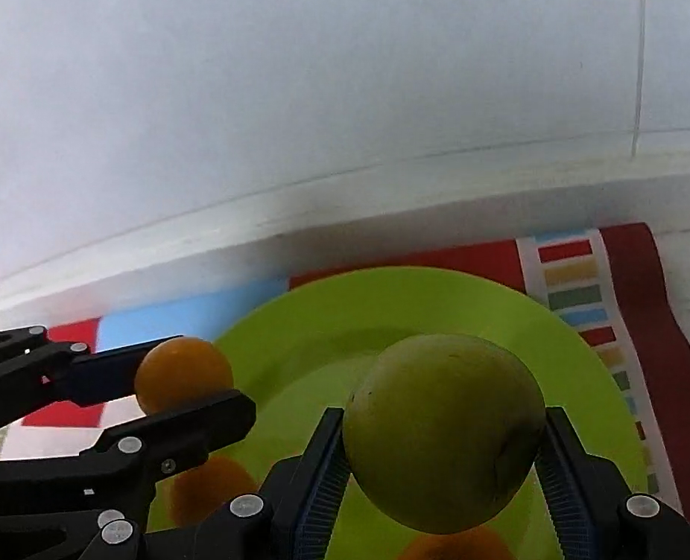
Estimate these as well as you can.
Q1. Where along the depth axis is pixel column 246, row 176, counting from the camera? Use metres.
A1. 0.246 metres

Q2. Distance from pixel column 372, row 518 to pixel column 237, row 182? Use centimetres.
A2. 18.4 centimetres

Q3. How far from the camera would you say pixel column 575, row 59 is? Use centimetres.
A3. 17.8 centimetres

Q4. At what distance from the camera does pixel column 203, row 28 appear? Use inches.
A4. 7.4 inches

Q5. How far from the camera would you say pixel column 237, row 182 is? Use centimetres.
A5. 25.0 centimetres

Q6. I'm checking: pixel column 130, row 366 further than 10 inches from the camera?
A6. no

